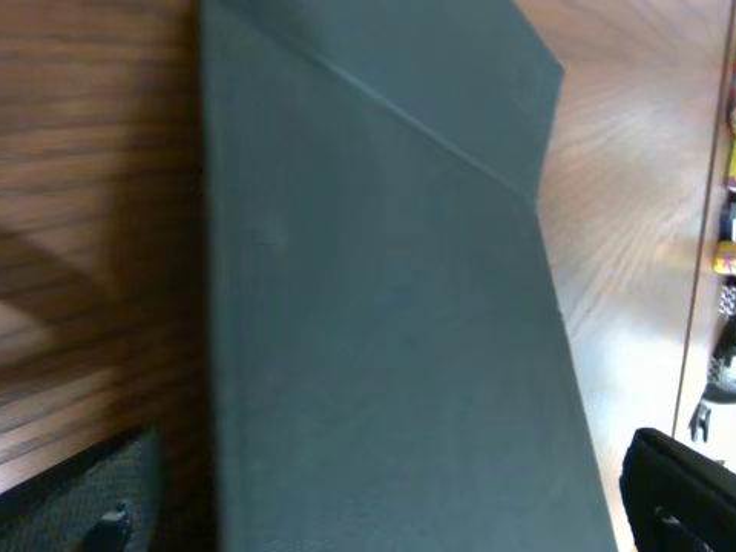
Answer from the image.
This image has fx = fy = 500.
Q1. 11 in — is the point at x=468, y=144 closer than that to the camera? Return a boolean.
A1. True

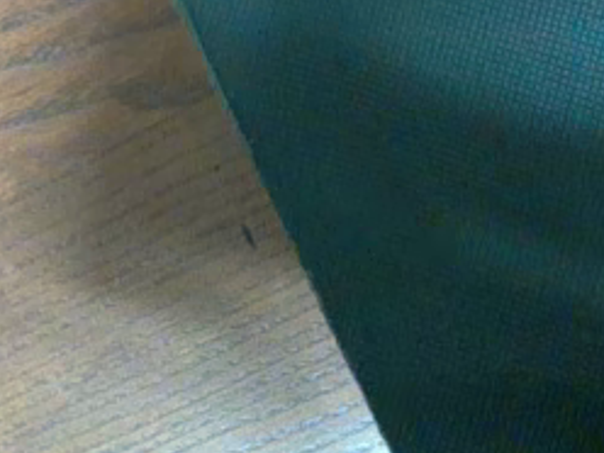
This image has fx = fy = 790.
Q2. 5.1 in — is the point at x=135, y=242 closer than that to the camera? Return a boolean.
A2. False

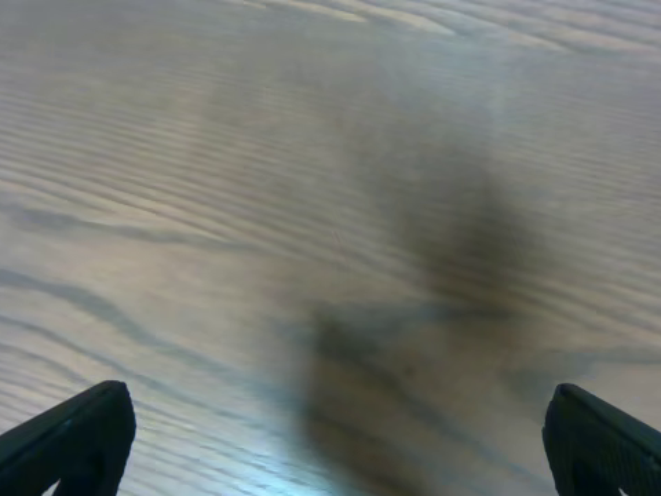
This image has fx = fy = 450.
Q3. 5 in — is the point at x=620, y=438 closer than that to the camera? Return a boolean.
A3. True

